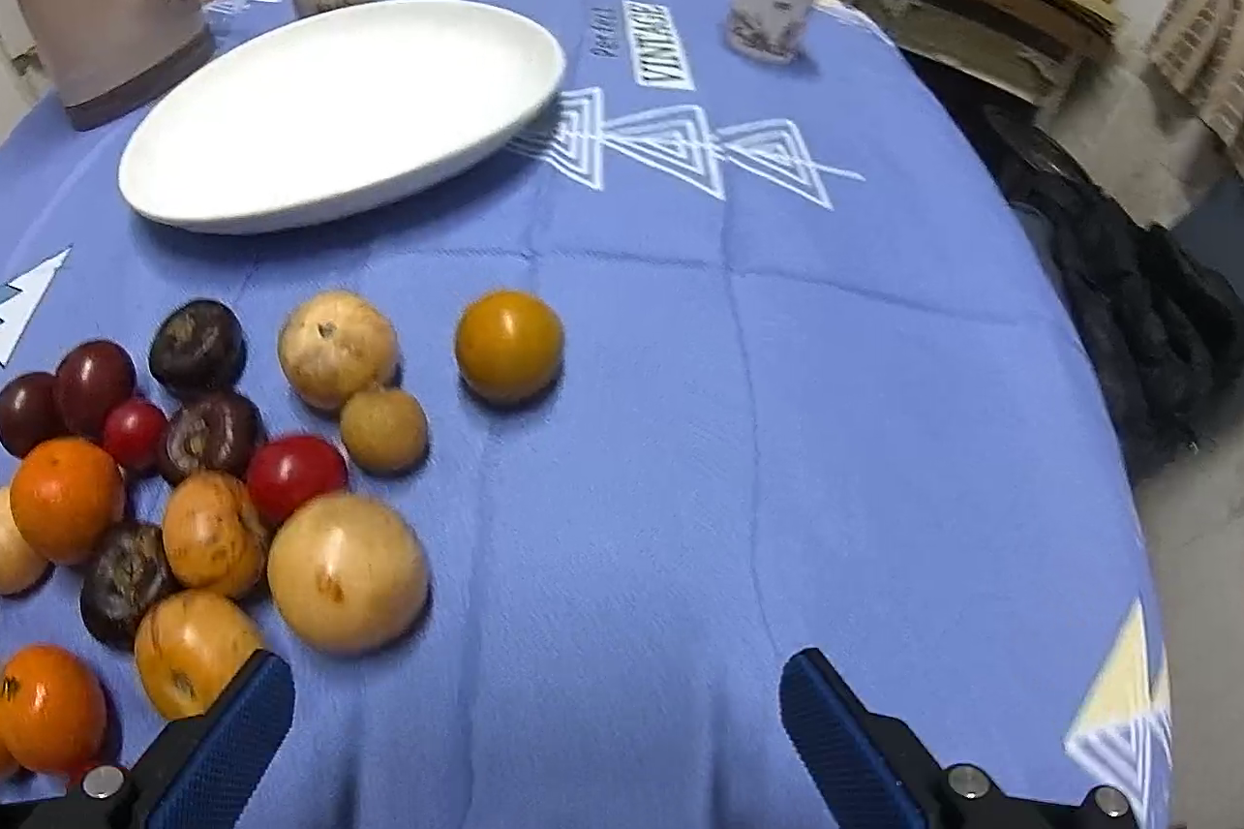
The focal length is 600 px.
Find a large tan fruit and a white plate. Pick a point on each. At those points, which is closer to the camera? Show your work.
Large tan fruit: at (348, 572), depth: about 14.7 cm
White plate: at (235, 188), depth: about 25.6 cm
Depths: 14.7 < 25.6
Closer: large tan fruit
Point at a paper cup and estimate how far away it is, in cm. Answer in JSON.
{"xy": [773, 4], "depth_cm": 27.9}
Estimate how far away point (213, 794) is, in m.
0.073
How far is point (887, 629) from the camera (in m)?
0.170
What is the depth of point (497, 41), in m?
0.293
